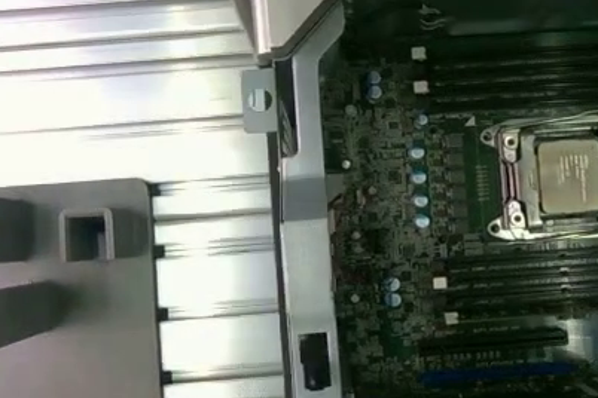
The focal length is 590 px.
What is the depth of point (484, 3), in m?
0.313
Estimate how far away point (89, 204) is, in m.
0.366
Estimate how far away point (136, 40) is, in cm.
37.7
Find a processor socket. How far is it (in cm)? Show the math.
Location: (568, 173)
Opposite edges: (563, 117), (571, 236)
Size in the image = √((571 − 563)² + (236 − 117)²) = 119 px
Actual size ≈ 7.3 cm
Distance from the camera = focal length × actual size ÷ size in the image = 590 × 7.3 ÷ 119 = 36.2 cm
